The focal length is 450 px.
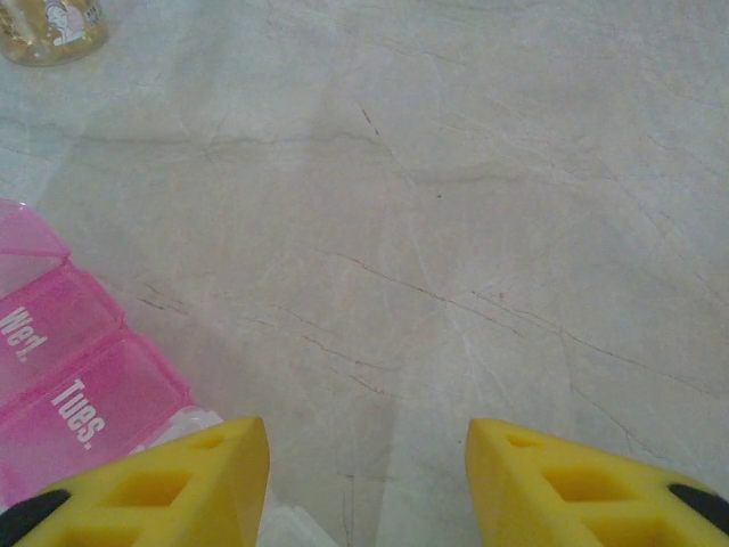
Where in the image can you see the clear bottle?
[51, 23]

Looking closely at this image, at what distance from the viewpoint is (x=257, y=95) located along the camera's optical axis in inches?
7.85

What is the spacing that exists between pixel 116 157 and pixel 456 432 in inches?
6.36

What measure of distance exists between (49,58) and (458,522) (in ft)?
0.829

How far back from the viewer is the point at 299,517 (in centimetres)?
10.9

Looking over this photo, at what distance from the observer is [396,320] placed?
0.139 m

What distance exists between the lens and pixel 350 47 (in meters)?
0.221

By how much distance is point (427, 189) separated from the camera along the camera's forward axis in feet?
0.554

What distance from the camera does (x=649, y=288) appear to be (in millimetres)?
146

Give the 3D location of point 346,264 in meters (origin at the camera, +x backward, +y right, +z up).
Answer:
(-0.150, -0.004, 0.003)

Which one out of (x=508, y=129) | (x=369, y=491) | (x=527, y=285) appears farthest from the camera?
(x=508, y=129)

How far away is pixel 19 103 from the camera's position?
195 millimetres

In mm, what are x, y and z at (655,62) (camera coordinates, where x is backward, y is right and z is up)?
(-218, 145, 104)

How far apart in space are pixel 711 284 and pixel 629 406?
5.8 centimetres

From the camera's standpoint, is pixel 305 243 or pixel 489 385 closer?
pixel 489 385

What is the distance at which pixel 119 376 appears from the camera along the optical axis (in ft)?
0.340

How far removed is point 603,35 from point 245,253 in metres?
0.217

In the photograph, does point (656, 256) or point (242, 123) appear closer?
point (656, 256)
